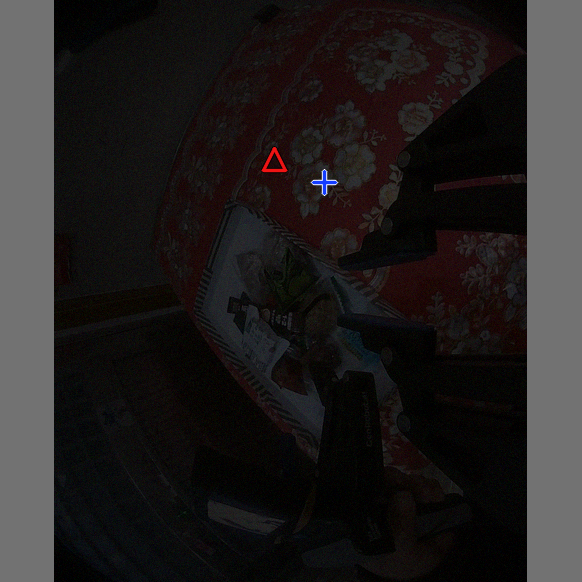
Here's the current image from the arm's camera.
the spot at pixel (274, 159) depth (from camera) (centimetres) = 29
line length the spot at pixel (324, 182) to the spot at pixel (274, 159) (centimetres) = 10
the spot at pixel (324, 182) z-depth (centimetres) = 25
